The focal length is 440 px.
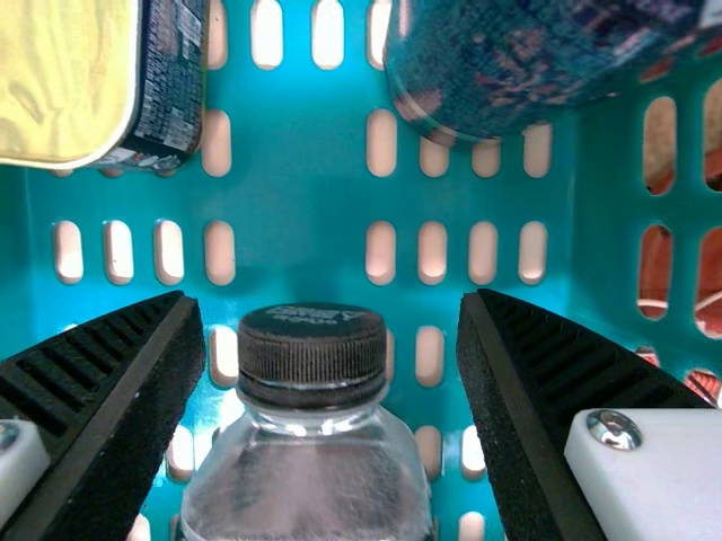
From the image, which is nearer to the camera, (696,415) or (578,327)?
(696,415)

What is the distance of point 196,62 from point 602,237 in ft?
0.452

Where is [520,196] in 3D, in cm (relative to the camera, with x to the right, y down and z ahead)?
(5.6, -2.4, 15.5)

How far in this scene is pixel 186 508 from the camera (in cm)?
10.6

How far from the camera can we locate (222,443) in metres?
0.117

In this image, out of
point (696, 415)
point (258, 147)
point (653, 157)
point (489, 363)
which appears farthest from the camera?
point (258, 147)

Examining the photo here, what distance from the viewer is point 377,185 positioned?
0.154 meters

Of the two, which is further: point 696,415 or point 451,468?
point 451,468

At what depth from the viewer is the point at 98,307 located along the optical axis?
6.17 inches

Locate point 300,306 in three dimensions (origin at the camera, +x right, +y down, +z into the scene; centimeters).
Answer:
(-1.8, 1.3, 13.4)

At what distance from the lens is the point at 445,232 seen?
0.512 ft

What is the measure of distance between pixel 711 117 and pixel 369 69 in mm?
98

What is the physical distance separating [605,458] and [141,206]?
15.1 cm

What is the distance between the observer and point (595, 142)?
0.467 ft

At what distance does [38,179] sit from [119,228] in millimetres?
31

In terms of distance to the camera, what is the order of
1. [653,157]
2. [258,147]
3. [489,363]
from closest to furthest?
1. [489,363]
2. [653,157]
3. [258,147]

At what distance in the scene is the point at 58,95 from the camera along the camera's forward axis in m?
0.099

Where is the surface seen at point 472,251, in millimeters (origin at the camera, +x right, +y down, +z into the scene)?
(40, -4, 157)

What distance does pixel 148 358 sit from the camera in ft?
0.298

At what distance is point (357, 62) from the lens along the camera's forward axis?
149 mm

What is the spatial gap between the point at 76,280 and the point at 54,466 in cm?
10.9

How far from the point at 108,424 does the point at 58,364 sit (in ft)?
0.085

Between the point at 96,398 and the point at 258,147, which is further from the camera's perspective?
the point at 258,147
